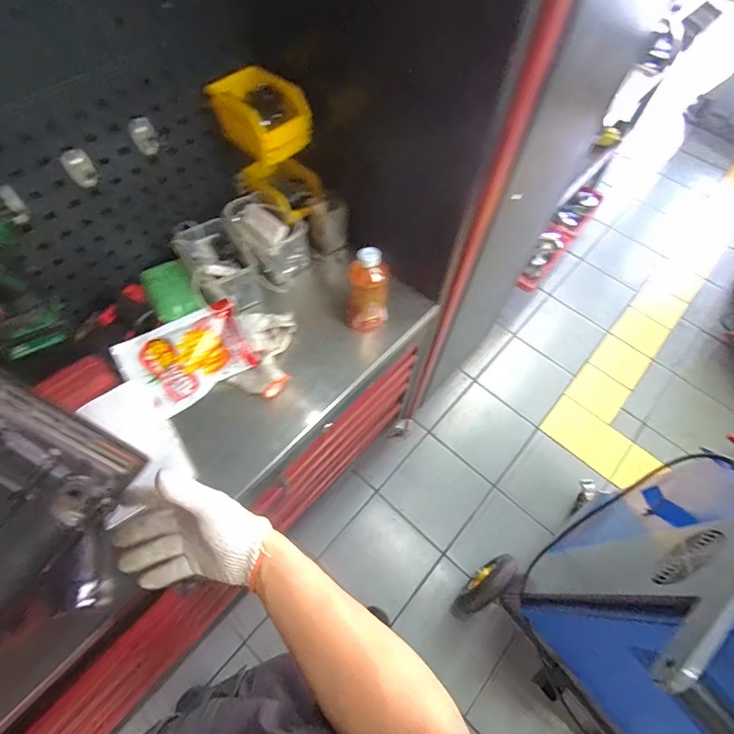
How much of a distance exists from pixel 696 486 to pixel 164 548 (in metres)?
0.993

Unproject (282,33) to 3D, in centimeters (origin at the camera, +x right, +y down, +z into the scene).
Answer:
(-14.6, -57.4, 70.9)

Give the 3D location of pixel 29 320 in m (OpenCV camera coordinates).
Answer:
(-0.518, -0.072, 0.632)

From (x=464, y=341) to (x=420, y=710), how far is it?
4.431ft

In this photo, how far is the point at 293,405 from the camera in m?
0.743

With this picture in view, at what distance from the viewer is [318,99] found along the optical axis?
0.810 metres

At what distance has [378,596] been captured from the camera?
1345mm

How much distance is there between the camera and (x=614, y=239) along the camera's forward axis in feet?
6.560

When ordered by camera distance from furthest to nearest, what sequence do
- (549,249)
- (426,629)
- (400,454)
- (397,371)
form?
(549,249), (400,454), (426,629), (397,371)

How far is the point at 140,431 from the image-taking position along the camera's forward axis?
2.308 feet

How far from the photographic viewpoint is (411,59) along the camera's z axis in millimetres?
806

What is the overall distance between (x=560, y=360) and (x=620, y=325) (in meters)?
0.325

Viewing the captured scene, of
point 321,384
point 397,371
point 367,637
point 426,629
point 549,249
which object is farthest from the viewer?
point 549,249

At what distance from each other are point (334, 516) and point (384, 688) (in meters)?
1.096

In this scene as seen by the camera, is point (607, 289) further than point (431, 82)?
Yes

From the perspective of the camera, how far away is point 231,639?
47.33 inches

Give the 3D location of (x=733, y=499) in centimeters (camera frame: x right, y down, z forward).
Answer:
(68.7, 24.8, 77.3)

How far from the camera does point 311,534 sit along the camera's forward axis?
4.532 ft

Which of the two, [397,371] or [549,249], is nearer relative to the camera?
[397,371]

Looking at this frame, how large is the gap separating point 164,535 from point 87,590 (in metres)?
0.219

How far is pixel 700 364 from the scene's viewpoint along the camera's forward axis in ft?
5.627

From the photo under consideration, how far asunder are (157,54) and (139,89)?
57 millimetres

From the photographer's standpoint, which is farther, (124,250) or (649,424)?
(649,424)
